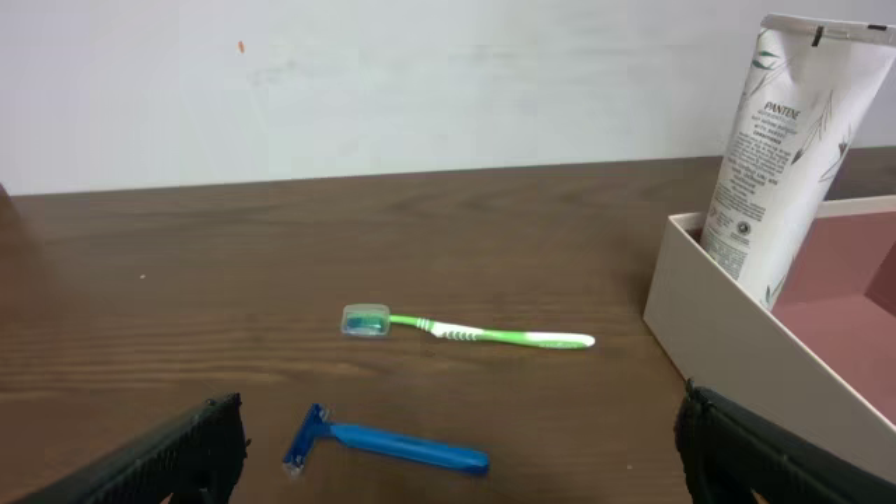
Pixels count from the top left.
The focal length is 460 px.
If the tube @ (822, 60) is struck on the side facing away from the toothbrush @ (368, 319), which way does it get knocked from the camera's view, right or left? left
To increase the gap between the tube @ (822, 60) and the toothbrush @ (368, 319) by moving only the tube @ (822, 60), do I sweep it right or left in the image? right
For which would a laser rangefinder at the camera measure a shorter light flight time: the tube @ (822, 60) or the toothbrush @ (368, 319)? the tube
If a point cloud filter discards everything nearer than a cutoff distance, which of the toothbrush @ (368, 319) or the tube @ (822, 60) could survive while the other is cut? the toothbrush
